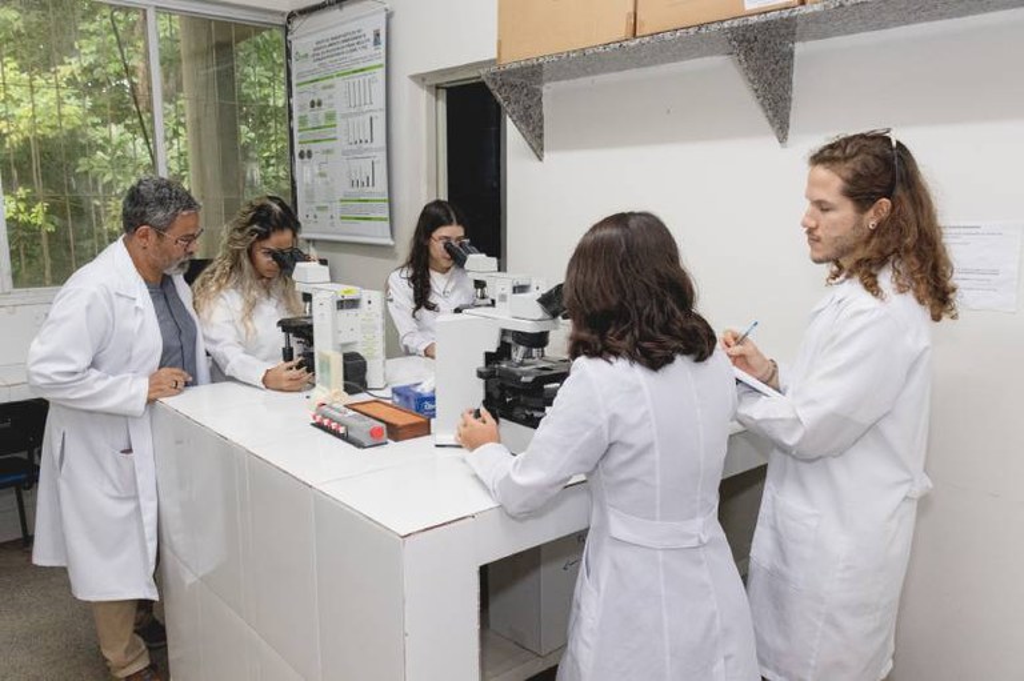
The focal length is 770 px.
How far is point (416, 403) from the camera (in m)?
1.92
